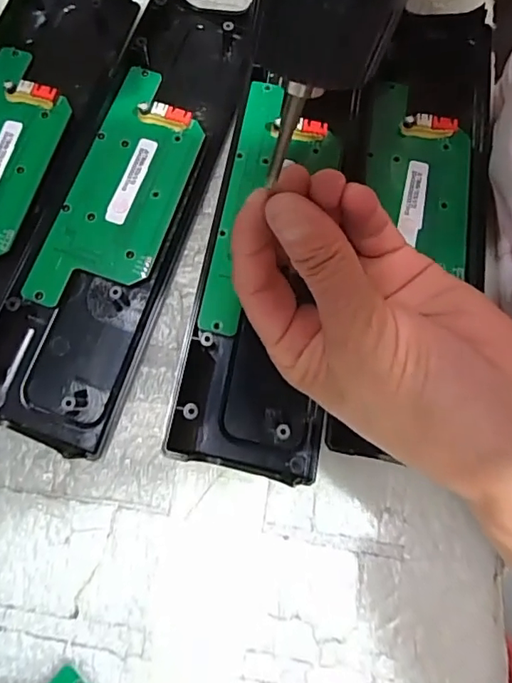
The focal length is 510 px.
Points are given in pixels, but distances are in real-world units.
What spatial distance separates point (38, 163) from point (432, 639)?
0.915 ft

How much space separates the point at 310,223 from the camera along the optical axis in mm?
157

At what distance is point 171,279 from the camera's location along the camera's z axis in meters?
0.258

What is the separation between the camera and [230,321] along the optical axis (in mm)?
244

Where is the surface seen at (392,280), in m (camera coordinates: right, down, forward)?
(0.050, -0.026, 0.194)

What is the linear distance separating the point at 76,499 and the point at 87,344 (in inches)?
2.60

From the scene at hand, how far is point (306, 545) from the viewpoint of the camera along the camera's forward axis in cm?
25.5

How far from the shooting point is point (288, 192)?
15.5 centimetres

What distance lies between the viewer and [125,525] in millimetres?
250

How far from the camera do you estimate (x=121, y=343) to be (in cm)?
25.2

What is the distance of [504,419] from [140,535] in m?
0.160

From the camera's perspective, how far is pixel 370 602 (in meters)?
0.253

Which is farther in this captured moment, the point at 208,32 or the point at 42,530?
the point at 208,32

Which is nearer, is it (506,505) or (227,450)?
(506,505)

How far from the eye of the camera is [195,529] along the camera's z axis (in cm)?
25.2

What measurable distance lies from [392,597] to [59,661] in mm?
138

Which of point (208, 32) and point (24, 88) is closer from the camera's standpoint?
point (24, 88)

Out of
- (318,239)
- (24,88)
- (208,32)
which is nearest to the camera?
(318,239)

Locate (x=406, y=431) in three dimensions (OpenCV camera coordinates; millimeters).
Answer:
(45, 23, 173)

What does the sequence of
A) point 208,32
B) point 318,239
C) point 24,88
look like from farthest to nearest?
point 208,32 > point 24,88 > point 318,239

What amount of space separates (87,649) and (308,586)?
0.306 feet

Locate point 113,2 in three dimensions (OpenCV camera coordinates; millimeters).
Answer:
(-87, -205, 261)
